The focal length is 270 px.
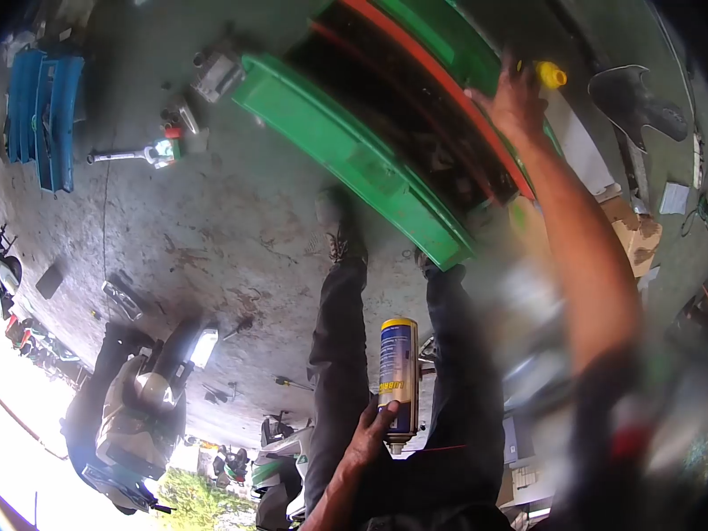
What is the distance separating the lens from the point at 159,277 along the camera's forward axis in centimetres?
99.7

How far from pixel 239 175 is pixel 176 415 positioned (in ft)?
3.355

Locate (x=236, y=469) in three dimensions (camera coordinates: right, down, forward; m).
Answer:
(-2.390, 4.214, 4.053)

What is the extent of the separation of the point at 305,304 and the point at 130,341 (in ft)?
4.679

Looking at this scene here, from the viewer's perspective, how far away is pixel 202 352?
4.609 feet

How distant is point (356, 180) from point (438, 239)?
0.657 feet

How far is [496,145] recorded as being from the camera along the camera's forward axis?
418 millimetres

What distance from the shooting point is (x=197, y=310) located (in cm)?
112.3

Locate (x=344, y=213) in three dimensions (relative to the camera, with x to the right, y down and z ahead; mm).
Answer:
(-23, -135, 698)

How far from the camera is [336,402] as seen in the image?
0.444 m

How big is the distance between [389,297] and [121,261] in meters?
1.227

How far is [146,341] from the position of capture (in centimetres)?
141.7

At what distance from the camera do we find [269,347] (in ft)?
4.308

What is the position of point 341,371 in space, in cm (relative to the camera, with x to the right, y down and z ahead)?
(-2.2, 20.1, 48.9)

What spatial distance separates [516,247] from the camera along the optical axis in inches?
29.27

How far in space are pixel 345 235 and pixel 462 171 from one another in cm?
34.4

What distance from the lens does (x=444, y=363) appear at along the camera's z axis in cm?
49.6
